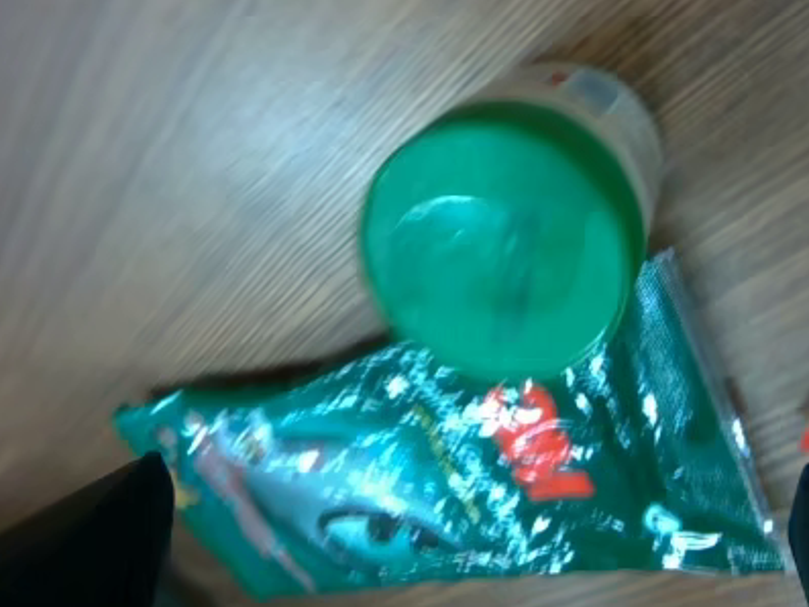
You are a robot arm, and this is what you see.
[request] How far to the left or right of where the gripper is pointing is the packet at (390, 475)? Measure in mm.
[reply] Left: 41 mm.
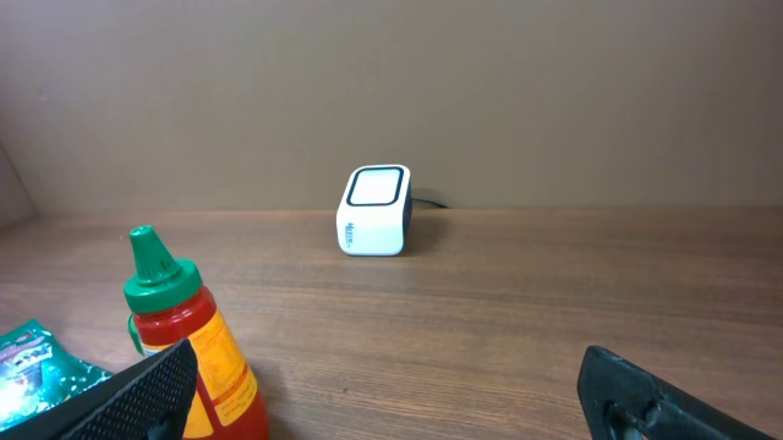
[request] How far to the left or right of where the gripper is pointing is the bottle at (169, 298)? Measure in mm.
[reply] Left: 120 mm.
